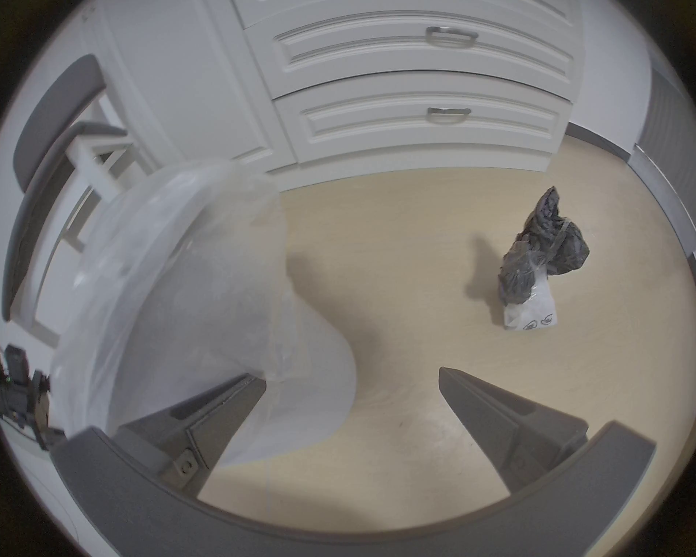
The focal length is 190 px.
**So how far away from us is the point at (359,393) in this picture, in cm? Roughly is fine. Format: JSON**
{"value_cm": 25}

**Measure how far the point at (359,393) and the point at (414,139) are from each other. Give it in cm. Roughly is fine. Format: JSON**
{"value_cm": 56}

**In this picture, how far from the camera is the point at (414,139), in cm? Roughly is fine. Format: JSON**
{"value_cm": 40}

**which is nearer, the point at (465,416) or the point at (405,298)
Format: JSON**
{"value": "point at (465,416)"}

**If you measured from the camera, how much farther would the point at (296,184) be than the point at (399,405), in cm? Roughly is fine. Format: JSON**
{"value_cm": 31}

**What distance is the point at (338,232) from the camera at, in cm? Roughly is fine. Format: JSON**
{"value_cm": 42}

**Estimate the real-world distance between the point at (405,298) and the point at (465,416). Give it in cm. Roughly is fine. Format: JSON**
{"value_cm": 25}

